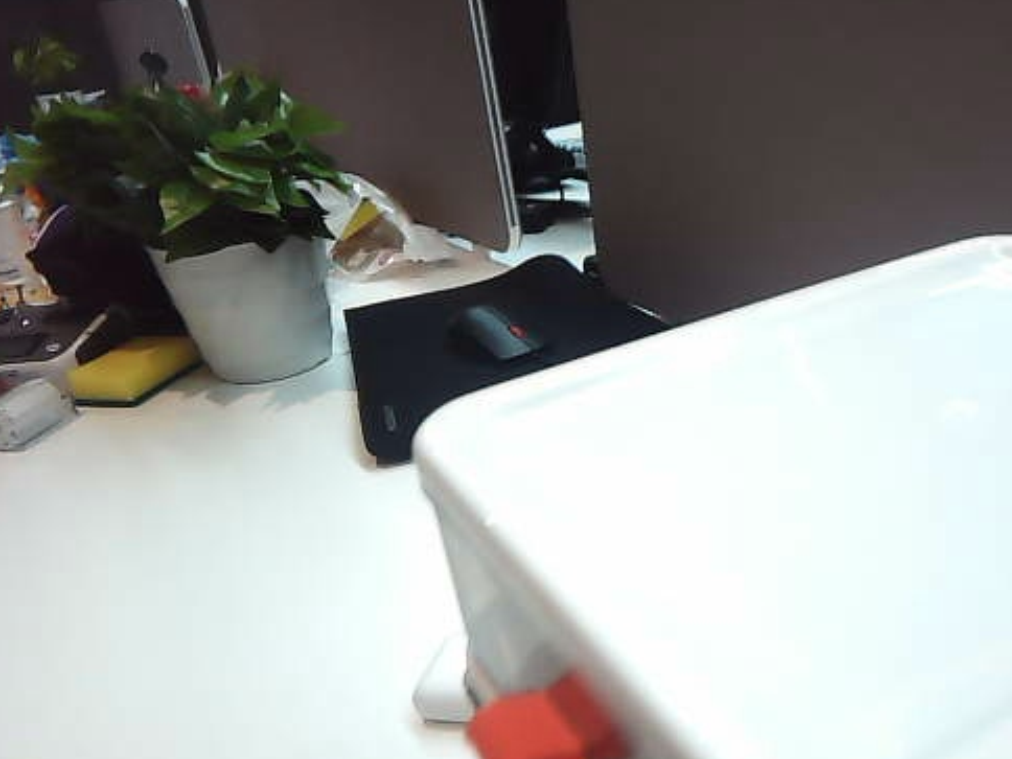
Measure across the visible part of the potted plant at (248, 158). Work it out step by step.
True size ≈ 19.0 cm
Endpoints: (155, 261), (300, 102)
Apparent size = √((300 - 155)² + (261 - 102)²) = 215 px
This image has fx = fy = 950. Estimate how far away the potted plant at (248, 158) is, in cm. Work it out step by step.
Depth = focal length · true size / apparent size = 950 · 19.0 / 215 = 84.0 cm
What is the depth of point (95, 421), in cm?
87.0
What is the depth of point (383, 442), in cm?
73.1
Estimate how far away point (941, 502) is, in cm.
14.3
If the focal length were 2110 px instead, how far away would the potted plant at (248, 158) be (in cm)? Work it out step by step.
Depth = focal length · true size / apparent size = 2110 · 19.0 / 215 = 186.5 cm
